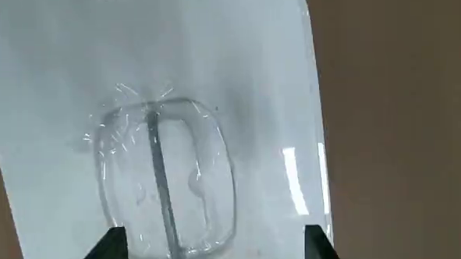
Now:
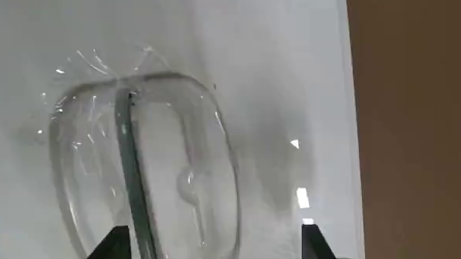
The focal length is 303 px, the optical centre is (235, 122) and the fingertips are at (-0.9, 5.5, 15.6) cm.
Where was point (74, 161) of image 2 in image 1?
[111, 162]
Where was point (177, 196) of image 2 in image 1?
[188, 190]
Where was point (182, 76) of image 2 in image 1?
[192, 100]
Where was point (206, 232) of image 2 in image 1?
[211, 218]
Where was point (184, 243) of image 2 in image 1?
[192, 226]
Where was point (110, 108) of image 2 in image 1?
[140, 123]
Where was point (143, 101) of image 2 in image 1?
[164, 118]
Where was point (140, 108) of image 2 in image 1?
[162, 123]
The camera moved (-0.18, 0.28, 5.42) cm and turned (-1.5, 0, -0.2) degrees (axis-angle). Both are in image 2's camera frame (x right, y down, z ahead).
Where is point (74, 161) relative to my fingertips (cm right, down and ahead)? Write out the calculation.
In image 1: (111, 162)
Lens distortion: small
Without the rotation = (111, 162) rotated by (1.5, 0, 0.2) degrees = (111, 154)
Disparity in x = 111 - 74 = 37 px
Pixels from centre = 111 - 235 = -124 px
Depth = (focal length * move right - pixels from centre * move ahead) / disparity = (303 * (-0.18) - (-124) * 5.42) / 37 = (-54.54 - (-672.08)) / 37 = 617.54 / 37 = 16.7 cm
Right of the camera = (x - centre x) * depth / focal length = (74 - 235) * 16.7 / 303 = -8.9 cm
Down from the camera = (y - centre y) * depth / focal length = (161 - 122) * 16.7 / 303 = 2.1 cm
Offset = (right, down, depth) - fingertips = (-8.9, 2.1, 16.7) - (-0.9, 5.5, 15.6) = (-8.0, -3.4, 1.1) cm
Between the fingers? no
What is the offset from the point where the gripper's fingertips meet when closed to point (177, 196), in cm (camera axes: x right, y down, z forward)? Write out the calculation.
In image 1: (188, 190)
Lens distortion: small, but there's too little parallax to triangulate reliably
Estimated depth ≈ 16.9 cm
Right of the camera = (x - centre x) * depth / focal length = (177 - 235) * 16.9 / 303 = -3.2 cm
Down from the camera = (y - centre y) * depth / focal length = (196 - 122) * 16.9 / 303 = 4.1 cm
Offset = (right, down, depth) - fingertips = (-3.2, 4.1, 16.9) - (-0.9, 5.5, 15.6) = (-2.3, -1.4, 1.3) cm
Between the fingers? maybe
